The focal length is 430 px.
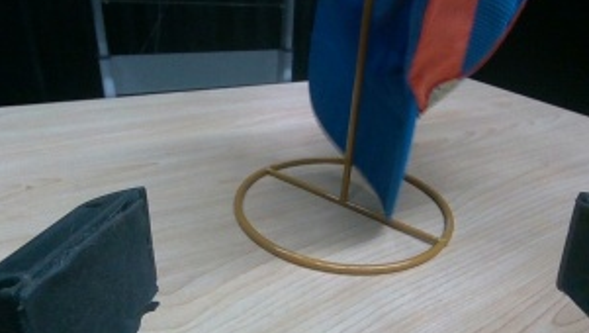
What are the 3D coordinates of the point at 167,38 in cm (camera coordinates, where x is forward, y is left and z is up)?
(189.5, 54.4, 55.0)

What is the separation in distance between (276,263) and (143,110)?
1.011 feet

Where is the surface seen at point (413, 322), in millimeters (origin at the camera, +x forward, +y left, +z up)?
(214, -62, -81)

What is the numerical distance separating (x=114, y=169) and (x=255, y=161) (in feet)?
0.380

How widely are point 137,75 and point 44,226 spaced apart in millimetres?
1566

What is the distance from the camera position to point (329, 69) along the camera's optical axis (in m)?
0.306

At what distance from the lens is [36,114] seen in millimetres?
458

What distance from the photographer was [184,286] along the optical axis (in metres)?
0.232

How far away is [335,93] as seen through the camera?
1.011ft

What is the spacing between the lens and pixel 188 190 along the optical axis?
0.330 meters

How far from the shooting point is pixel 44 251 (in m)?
0.067

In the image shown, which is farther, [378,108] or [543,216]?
[543,216]

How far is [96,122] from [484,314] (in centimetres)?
40.1

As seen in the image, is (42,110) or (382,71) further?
(42,110)

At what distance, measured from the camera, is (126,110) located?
487mm

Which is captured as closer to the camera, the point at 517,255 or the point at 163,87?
the point at 517,255

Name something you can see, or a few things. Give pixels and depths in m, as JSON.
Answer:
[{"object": "hanging cap", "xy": [390, 75], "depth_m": 0.254}]

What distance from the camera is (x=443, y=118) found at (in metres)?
0.528
